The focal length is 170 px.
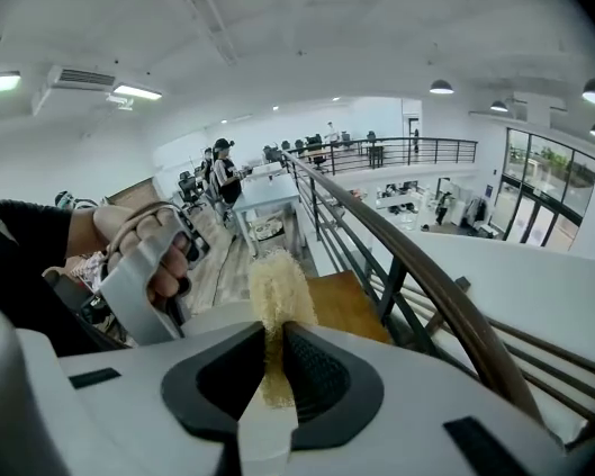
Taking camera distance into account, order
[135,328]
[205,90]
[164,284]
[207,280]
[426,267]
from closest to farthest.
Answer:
[135,328] < [164,284] < [426,267] < [207,280] < [205,90]

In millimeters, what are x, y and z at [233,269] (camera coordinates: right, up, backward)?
(-936, -468, -2349)

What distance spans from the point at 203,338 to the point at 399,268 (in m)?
0.675

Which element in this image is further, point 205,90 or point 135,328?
point 205,90

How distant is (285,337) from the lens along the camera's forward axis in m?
0.098

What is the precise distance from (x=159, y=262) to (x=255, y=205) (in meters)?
1.996

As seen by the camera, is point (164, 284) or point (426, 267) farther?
point (426, 267)

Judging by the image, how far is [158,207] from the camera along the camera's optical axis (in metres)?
0.139

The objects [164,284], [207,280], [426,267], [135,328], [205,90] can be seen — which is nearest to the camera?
[135,328]

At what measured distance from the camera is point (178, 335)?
9.5 centimetres

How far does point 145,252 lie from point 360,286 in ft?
2.727

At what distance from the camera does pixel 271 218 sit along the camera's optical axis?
2.030 metres

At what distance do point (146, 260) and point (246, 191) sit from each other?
2.658 meters

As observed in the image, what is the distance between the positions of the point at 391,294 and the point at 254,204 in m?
1.763

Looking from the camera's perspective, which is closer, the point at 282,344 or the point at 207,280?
the point at 282,344

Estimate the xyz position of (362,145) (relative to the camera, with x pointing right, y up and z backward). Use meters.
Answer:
(2.165, 2.948, -5.027)

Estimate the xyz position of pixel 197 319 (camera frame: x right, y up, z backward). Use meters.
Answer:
(-0.084, -0.070, -0.121)

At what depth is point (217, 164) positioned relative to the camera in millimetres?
2246

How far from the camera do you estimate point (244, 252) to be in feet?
8.741

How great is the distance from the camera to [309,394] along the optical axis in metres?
0.075

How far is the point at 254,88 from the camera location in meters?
3.354

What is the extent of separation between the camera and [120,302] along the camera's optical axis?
0.259 ft

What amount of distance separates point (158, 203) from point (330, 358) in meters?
0.210
